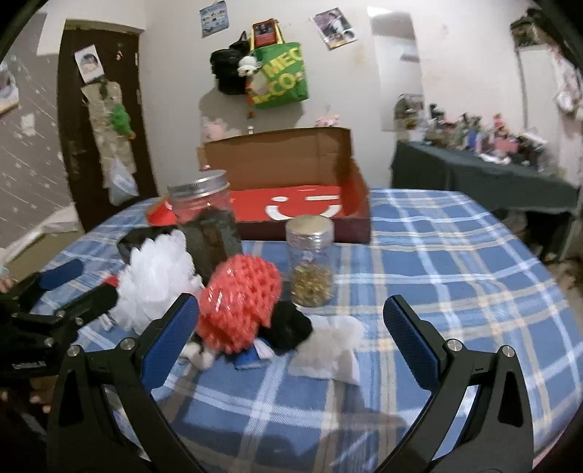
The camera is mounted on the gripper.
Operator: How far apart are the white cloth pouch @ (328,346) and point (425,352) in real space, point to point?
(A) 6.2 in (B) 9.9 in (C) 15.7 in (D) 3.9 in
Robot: (D)
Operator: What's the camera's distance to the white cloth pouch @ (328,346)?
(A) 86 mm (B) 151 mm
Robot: (B)
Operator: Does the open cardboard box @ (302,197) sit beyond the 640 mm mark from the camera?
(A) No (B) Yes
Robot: (A)
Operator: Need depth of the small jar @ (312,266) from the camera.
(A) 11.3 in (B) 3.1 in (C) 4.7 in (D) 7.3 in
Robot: (D)
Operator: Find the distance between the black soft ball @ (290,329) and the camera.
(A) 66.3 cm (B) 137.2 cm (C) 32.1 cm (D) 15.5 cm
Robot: (D)
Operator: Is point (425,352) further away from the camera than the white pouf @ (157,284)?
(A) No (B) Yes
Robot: (A)
